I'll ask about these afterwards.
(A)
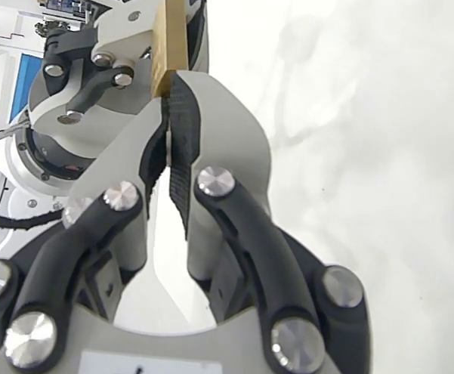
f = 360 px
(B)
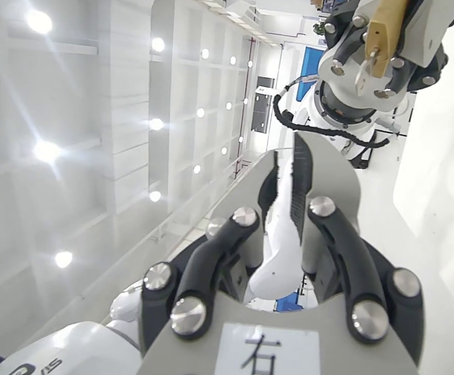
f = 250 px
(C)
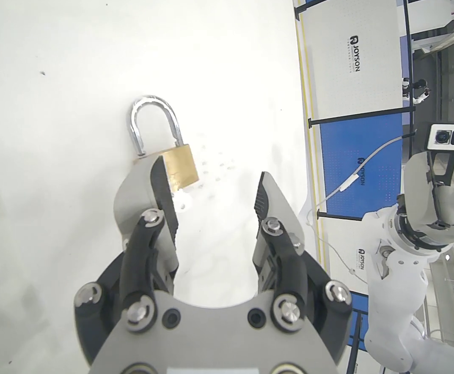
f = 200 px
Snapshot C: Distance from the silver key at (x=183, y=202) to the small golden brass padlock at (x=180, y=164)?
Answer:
The small golden brass padlock at (x=180, y=164) and the silver key at (x=183, y=202) sit about 0.049 metres from each other.
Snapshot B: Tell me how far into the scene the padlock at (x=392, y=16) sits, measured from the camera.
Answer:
The distance between the camera and the padlock at (x=392, y=16) comes out to 0.121 metres.
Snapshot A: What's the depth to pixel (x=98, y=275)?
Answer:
The range from the camera to pixel (x=98, y=275) is 0.081 metres.
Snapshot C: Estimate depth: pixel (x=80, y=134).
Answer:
The distance between the camera and pixel (x=80, y=134) comes out to 0.119 metres.
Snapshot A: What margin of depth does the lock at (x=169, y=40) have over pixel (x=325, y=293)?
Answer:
The lock at (x=169, y=40) sits deeper in the scene than pixel (x=325, y=293), by 0.042 metres.
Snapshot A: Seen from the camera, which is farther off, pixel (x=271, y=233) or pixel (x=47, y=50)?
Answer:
Comparing pixel (x=271, y=233) with pixel (x=47, y=50), the object at greater depth is pixel (x=47, y=50).
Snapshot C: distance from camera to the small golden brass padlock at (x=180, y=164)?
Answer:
The distance between the lens and the small golden brass padlock at (x=180, y=164) is 0.158 metres.
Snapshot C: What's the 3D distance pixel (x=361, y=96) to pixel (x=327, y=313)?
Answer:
As the crow flies, pixel (x=361, y=96) to pixel (x=327, y=313) is 2.958 metres.
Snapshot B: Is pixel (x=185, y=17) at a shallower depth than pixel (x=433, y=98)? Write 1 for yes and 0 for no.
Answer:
0
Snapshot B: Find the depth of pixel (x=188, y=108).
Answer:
From the lens, pixel (x=188, y=108) is about 5.714 metres away.
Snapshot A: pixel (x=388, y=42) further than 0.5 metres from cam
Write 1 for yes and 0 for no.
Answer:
0
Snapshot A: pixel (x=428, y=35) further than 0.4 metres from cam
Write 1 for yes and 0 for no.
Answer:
0
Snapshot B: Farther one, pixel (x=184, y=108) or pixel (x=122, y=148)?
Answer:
Depth comparison of pixel (x=184, y=108) and pixel (x=122, y=148): the farther is pixel (x=184, y=108).
